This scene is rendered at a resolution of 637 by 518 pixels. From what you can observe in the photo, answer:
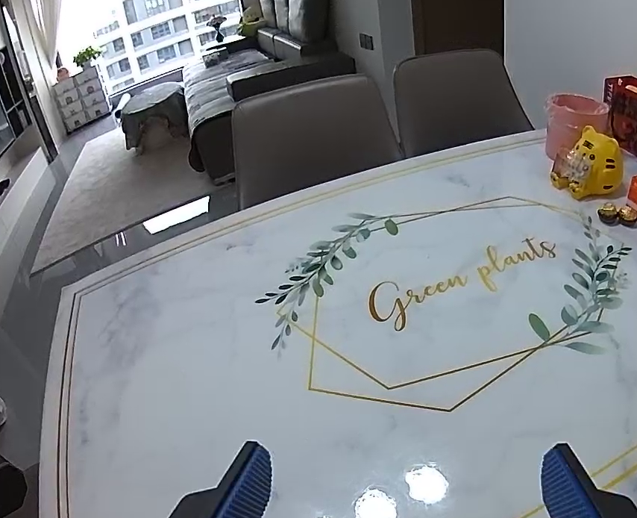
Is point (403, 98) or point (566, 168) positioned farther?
point (403, 98)

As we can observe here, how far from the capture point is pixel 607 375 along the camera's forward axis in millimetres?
435

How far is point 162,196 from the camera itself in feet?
9.116

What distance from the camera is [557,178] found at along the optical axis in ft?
2.467

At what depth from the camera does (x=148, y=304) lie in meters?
0.720

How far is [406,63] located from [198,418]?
105.0 centimetres

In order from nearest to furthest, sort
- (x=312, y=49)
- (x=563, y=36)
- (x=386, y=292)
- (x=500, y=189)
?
(x=386, y=292) → (x=500, y=189) → (x=563, y=36) → (x=312, y=49)

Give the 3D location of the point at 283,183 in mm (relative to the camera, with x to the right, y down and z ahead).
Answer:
(-87, -185, 1109)

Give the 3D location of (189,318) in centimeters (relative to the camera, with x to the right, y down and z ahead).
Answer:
(-19.6, 8.3, 66.6)

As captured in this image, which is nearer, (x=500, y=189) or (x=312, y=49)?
(x=500, y=189)

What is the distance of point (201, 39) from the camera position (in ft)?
16.470

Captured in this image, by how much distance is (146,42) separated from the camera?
4.939 meters

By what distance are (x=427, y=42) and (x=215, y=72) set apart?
1959mm

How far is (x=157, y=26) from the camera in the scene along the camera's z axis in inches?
191.28

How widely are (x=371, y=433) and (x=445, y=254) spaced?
0.311 metres

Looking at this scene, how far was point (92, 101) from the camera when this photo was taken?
5142 mm

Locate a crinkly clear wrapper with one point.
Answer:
(570, 163)

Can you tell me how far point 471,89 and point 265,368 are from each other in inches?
40.76
